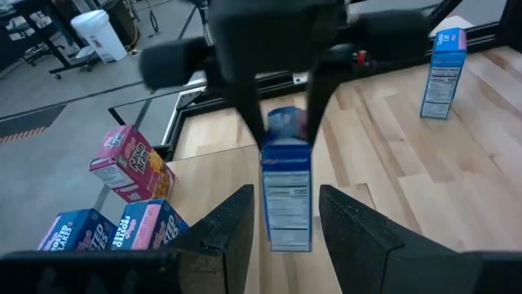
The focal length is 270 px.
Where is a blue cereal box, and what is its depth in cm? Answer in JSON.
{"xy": [151, 224], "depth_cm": 23.5}
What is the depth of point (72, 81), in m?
3.575
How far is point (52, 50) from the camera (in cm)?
367.7
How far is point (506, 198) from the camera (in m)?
0.332
